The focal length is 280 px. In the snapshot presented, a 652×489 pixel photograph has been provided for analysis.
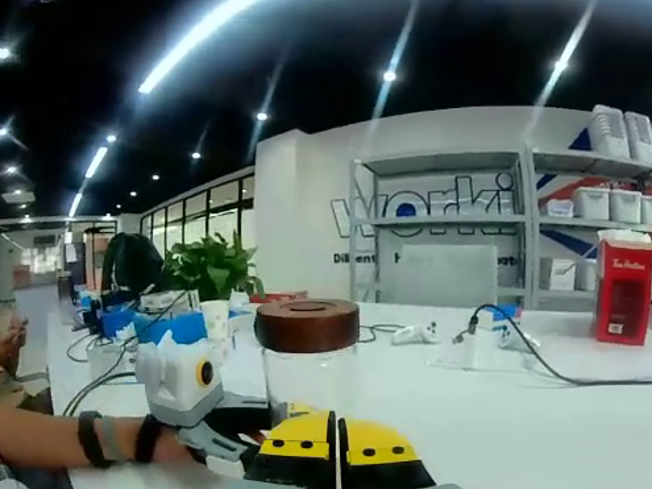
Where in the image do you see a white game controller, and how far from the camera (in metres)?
(412, 334), 0.609 metres

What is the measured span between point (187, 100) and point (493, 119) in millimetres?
3210

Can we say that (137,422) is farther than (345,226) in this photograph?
No

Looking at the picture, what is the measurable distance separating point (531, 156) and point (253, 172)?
3.931m

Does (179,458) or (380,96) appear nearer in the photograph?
(179,458)

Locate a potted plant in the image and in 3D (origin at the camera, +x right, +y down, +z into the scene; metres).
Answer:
(210, 265), at (-0.351, 0.056, 0.795)

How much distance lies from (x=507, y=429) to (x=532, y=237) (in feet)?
6.090

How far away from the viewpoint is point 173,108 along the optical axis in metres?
2.646

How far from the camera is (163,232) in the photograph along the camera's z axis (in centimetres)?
571.4

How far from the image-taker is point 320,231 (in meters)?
3.264

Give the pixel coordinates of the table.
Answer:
[626, 455]

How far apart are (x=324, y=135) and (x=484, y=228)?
2.139 meters

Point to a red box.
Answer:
(626, 285)

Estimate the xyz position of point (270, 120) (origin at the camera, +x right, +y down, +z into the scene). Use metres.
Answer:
(-0.713, -1.581, 3.262)

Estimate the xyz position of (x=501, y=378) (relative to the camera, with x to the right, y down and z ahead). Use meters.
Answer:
(0.299, 0.223, 0.369)

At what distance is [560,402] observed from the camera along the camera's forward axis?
9.70 inches

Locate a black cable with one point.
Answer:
(580, 381)

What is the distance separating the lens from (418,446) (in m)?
0.240

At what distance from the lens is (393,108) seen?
2.837 metres

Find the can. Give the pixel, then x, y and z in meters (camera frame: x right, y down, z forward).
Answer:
[306,380], at (-0.014, 0.090, 0.172)

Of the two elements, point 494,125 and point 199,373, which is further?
point 494,125

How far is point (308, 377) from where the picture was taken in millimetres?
172

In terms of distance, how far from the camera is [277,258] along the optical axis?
335.0cm
